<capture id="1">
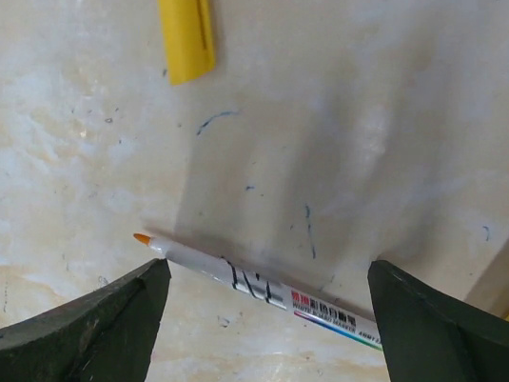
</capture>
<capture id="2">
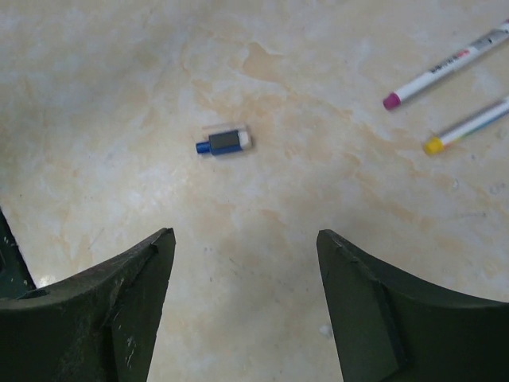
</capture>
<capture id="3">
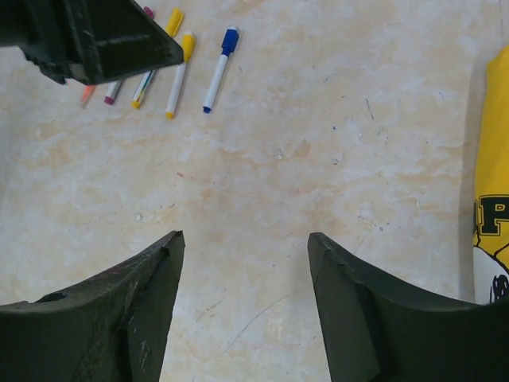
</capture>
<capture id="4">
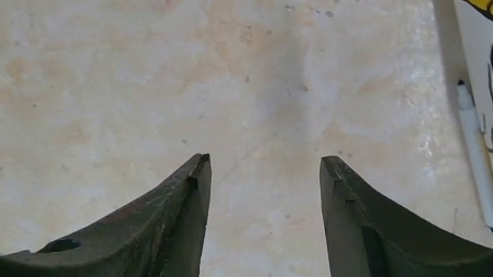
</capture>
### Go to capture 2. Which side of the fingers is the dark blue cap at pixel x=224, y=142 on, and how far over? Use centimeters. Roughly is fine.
Looks like 2 centimetres left.

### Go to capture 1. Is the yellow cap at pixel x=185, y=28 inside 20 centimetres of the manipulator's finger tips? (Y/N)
Y

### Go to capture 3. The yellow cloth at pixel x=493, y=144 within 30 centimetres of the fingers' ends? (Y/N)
Y

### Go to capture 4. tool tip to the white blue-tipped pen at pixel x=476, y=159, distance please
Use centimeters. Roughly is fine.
Roughly 13 centimetres.

